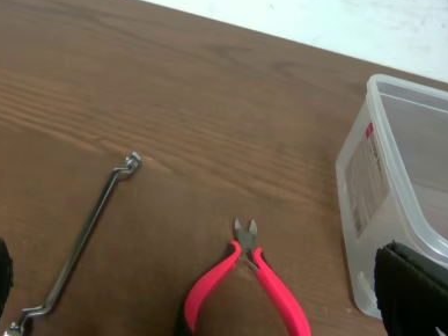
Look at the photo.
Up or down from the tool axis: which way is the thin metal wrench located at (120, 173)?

down

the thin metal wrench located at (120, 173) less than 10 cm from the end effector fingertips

no

